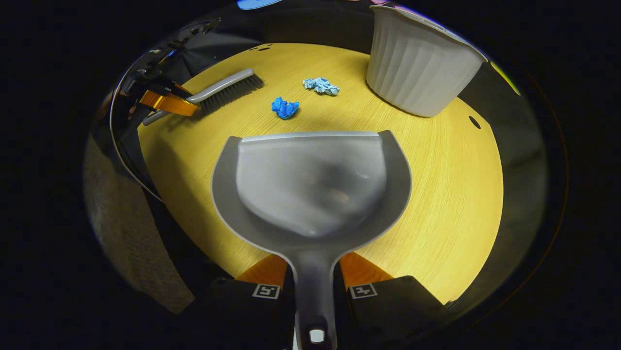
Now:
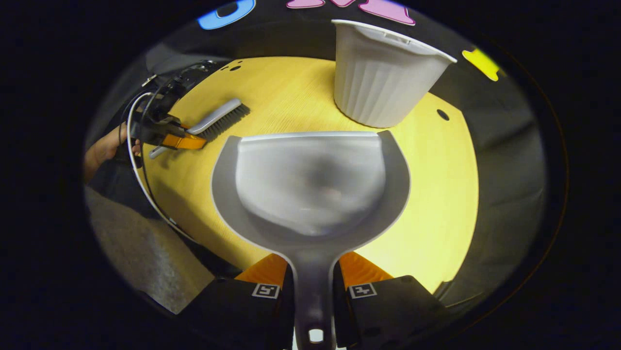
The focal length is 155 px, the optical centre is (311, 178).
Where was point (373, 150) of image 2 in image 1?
moved
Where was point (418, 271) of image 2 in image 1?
hidden
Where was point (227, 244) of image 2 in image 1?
hidden
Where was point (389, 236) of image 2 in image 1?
hidden
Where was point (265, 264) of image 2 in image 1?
on the gripper
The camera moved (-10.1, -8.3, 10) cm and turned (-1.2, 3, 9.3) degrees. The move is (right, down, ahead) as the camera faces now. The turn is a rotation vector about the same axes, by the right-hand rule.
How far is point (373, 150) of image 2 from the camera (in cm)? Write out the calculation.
Match in image 1: it moved, so can't triangulate
Depth ≈ 17.5 cm
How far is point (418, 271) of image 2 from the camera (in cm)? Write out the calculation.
Match in image 1: hidden, so can't triangulate
Depth ≈ 19.2 cm
